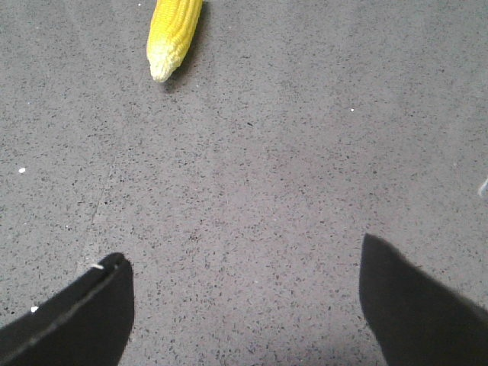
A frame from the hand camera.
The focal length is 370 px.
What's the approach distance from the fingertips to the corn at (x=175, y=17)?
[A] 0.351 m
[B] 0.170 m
[A] 0.351 m

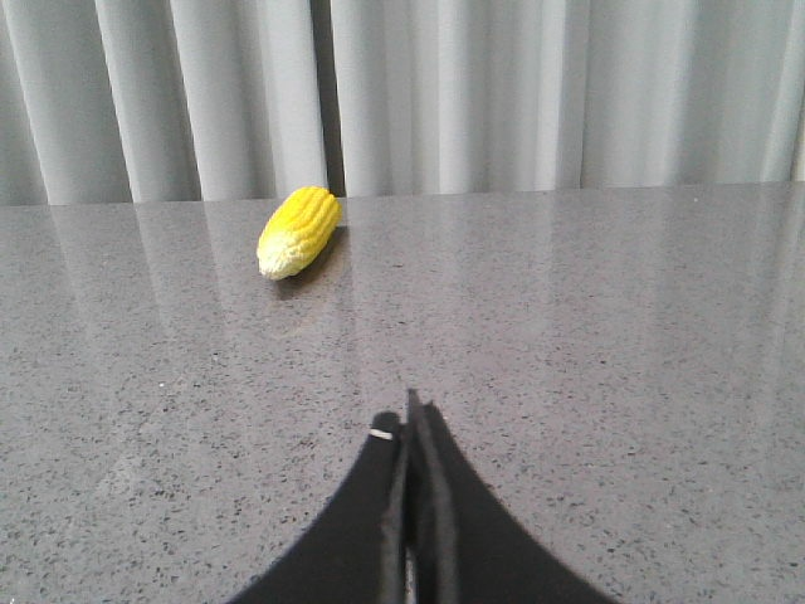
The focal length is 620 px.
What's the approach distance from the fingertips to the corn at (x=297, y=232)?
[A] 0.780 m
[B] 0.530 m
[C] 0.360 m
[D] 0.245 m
[C] 0.360 m

